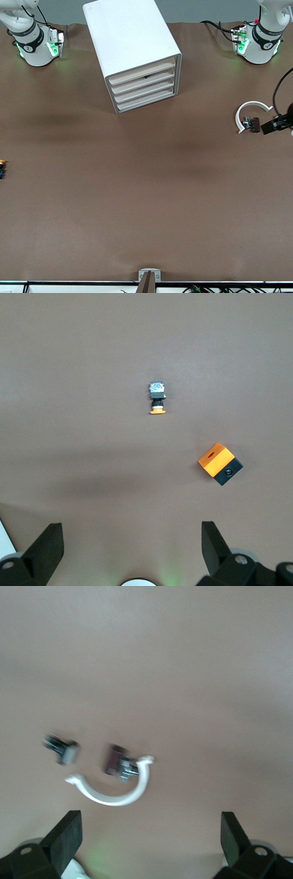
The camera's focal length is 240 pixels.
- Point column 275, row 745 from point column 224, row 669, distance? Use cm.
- 18.9 cm
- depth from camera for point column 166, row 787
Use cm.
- 53.5 cm
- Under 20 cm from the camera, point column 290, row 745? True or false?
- false
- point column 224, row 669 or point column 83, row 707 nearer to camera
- point column 224, row 669
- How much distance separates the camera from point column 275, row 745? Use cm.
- 46.5 cm
